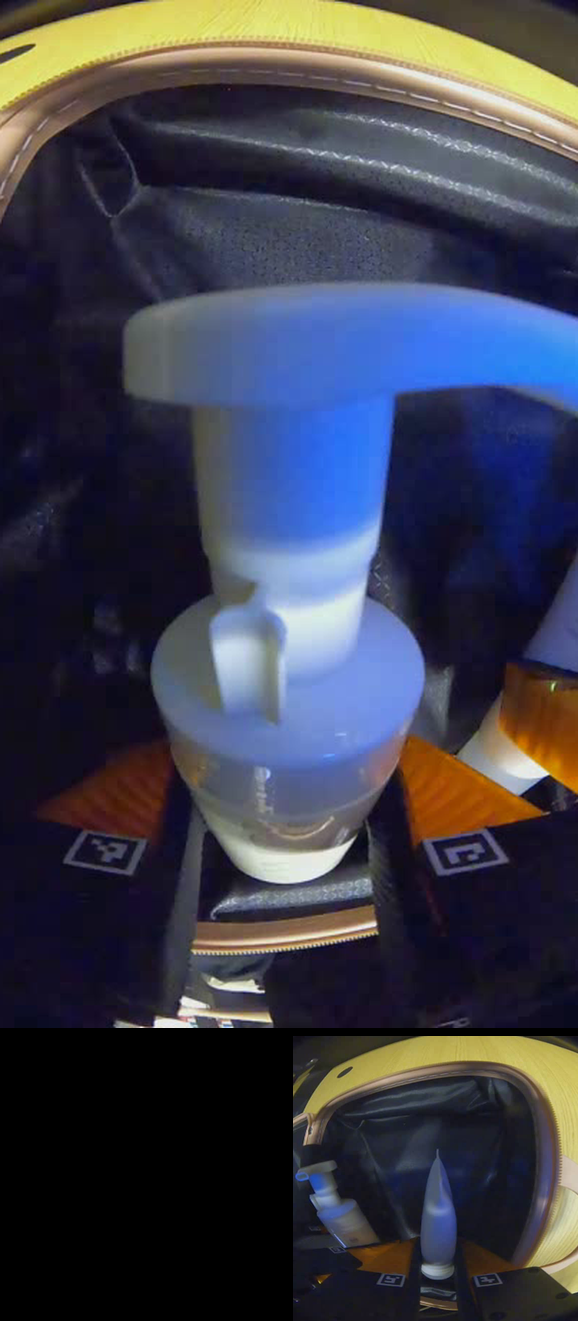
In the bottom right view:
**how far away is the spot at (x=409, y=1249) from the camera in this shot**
11.6 cm.

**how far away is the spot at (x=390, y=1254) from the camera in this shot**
10.3 cm.

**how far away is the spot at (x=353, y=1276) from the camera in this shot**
6.1 cm.

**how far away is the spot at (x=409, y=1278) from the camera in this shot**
7.0 cm.

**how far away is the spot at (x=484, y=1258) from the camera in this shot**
9.6 cm.

